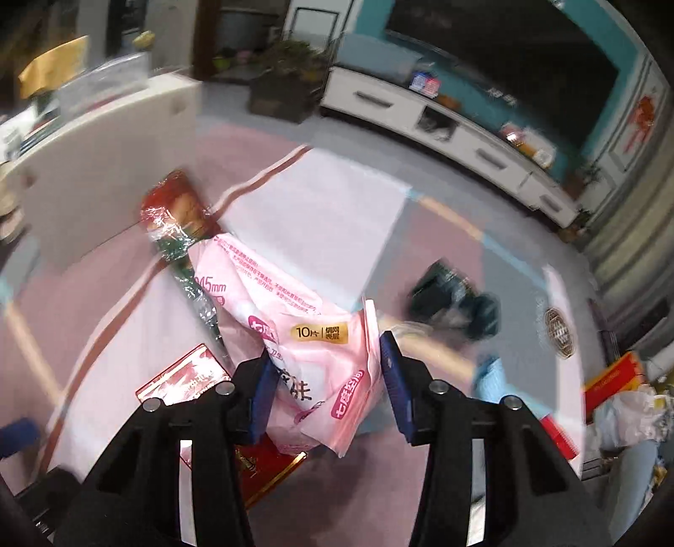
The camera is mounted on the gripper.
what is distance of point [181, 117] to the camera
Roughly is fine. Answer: Depth: 16 centimeters.
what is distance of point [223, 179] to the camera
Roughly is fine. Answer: Depth: 26 centimeters.
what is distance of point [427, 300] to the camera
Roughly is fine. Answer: Depth: 18 centimeters.
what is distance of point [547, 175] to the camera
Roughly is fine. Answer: Depth: 126 centimeters.
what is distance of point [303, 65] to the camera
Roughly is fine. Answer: Depth: 131 centimeters.
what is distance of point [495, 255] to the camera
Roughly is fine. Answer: Depth: 31 centimeters.
